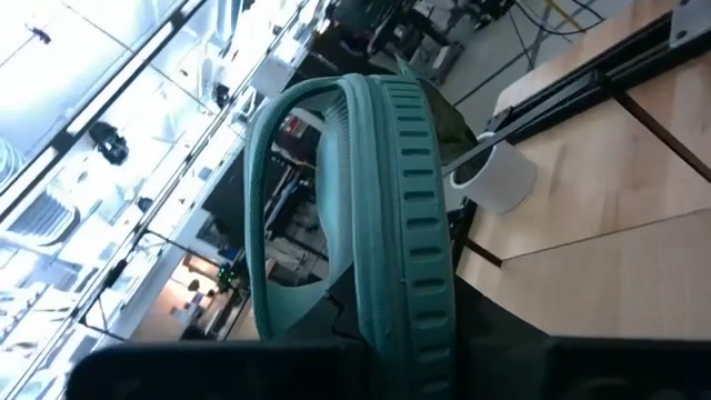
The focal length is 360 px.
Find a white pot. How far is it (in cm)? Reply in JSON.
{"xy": [497, 189], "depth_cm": 48.5}
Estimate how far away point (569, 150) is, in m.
0.46
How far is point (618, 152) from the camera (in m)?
0.39
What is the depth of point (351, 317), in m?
0.07
